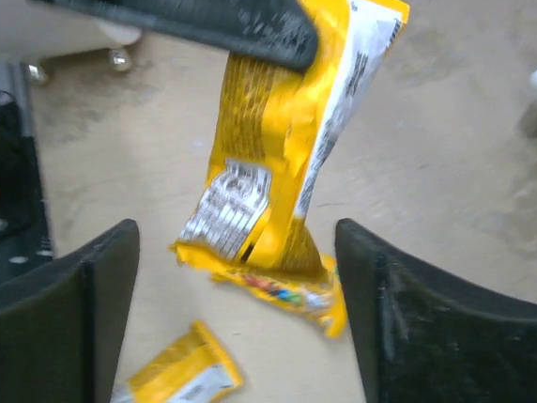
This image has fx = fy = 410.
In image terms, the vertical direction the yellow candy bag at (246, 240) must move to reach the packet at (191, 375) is down.
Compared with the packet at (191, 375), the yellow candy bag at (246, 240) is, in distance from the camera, closer.
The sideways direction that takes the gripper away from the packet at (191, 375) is right.
